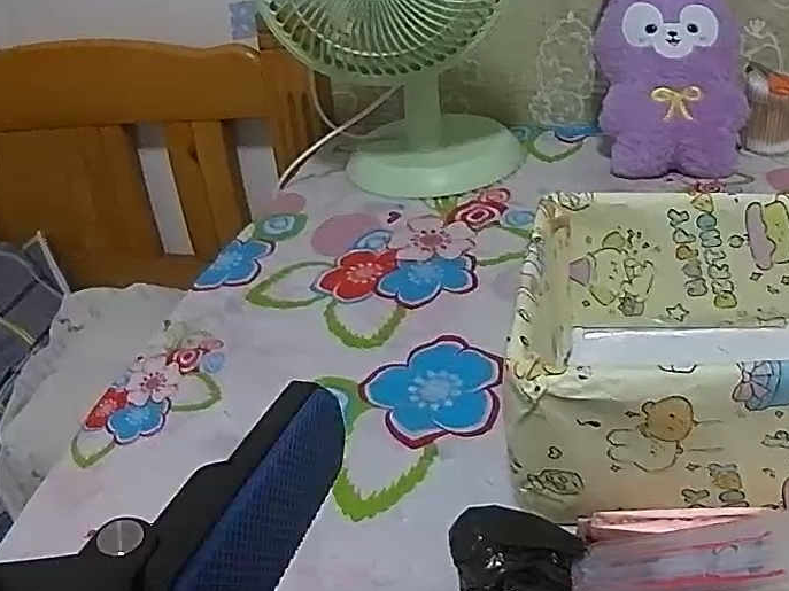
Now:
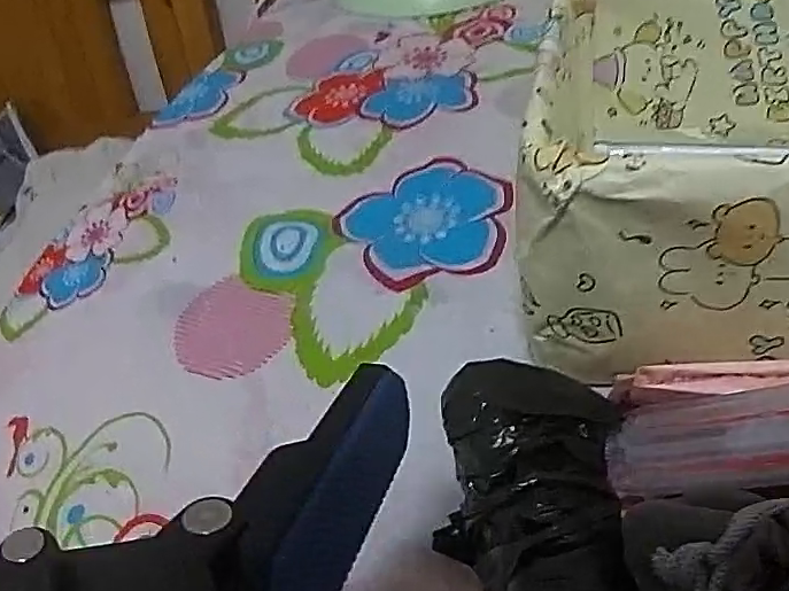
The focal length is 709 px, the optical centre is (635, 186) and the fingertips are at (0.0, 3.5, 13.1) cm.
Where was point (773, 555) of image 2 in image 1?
out of view
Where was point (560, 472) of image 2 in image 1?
[536, 587]
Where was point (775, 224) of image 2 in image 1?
[690, 413]
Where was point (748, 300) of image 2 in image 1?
[676, 464]
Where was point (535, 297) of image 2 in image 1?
[518, 461]
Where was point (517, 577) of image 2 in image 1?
out of view
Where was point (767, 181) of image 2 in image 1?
[681, 385]
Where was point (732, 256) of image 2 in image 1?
[660, 435]
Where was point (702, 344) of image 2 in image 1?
[645, 496]
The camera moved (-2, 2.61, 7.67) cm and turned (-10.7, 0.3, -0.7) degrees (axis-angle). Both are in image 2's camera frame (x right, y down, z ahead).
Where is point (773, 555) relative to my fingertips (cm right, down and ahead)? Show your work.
Match in image 1: out of view, so can't triangulate
Estimated depth ≈ 14.5 cm
Right of the camera ≈ 3.2 cm
Down from the camera ≈ 8.5 cm
Offset = (right, down, depth) - fingertips = (3.2, 8.5, 14.5) - (0.0, 3.5, 13.1) = (3.2, 5.0, 1.4) cm
Would closing now pinch that exact spot? no
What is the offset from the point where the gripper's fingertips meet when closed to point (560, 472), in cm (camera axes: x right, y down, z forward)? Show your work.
Match in image 1: (536, 587)
Lens distortion: too large to triangulate
Estimated depth ≈ 18.1 cm
Right of the camera ≈ -2.0 cm
Down from the camera ≈ 7.8 cm
Offset = (right, down, depth) - fingertips = (-2.0, 7.8, 18.1) - (0.0, 3.5, 13.1) = (-2.0, 4.3, 5.0) cm
Would closing now pinch that exact spot? no
